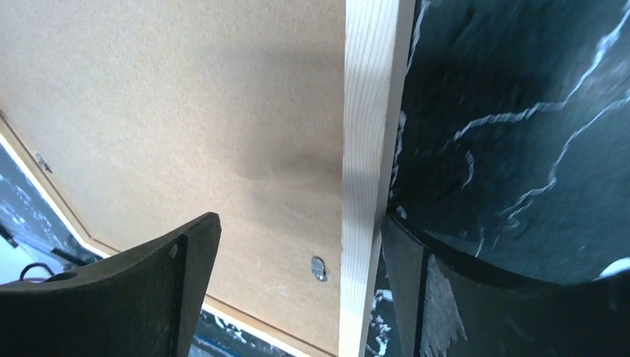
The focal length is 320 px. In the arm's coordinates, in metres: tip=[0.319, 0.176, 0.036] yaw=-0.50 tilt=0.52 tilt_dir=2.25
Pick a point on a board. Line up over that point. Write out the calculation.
Board: pixel (171, 98)
Where the gripper would land: (316, 196)
Error right in the image ≈ -0.082 m
Error up in the image ≈ 0.036 m
Image right, in the arm's axes = (cos(yaw), sin(yaw)) = (cos(-0.50), sin(-0.50)) = (0.878, -0.479)
Image up, in the arm's axes = (-sin(yaw), cos(yaw)) = (0.479, 0.878)
Move = error right × image right + error up × image up = -0.082 × (0.878, -0.479) + 0.036 × (0.479, 0.878) = (-0.055, 0.071) m
Target = tip + move = (0.319, 0.176) + (-0.055, 0.071) = (0.264, 0.247) m
Distance to move = √((-0.055)² + 0.071²) = 0.090 m
Lined up already (within 0.02 m)? 0.090 ≥ 0.02, so no
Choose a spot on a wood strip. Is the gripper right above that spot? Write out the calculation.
Wood strip: pixel (379, 18)
Where the gripper would land: (316, 196)
Error right in the image ≈ 0.026 m
Error up in the image ≈ 0.086 m
Image right, in the arm's axes = (cos(yaw), sin(yaw)) = (cos(-0.50), sin(-0.50)) = (0.878, -0.479)
Image up, in the arm's axes = (-sin(yaw), cos(yaw)) = (0.479, 0.878)
Move = error right × image right + error up × image up = 0.026 × (0.878, -0.479) + 0.086 × (0.479, 0.878) = (0.064, 0.063) m
Target = tip + move = (0.319, 0.176) + (0.064, 0.063) = (0.383, 0.239) m
Distance to move = √(0.064² + 0.063²) = 0.090 m
Lined up (within 0.02 m)? 0.090 ≥ 0.02, so no
